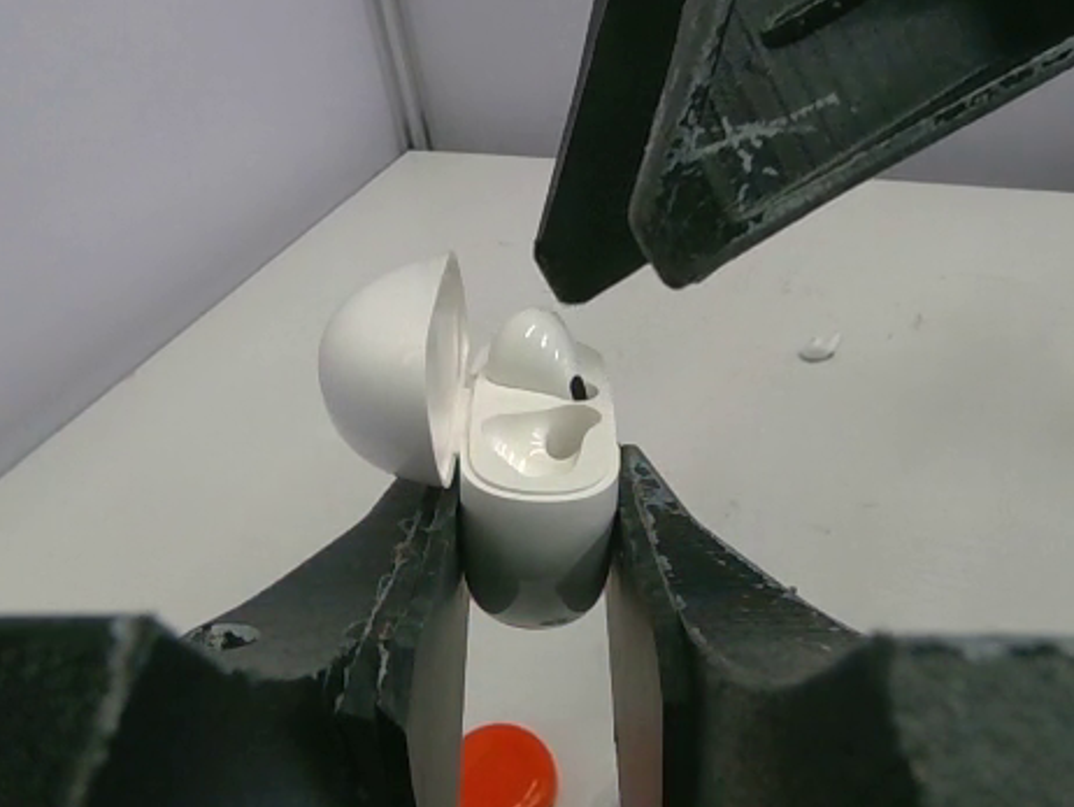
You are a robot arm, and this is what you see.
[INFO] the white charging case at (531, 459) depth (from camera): 11.7 cm
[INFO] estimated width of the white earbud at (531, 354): 1.3 cm
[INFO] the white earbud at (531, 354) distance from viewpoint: 13.1 cm
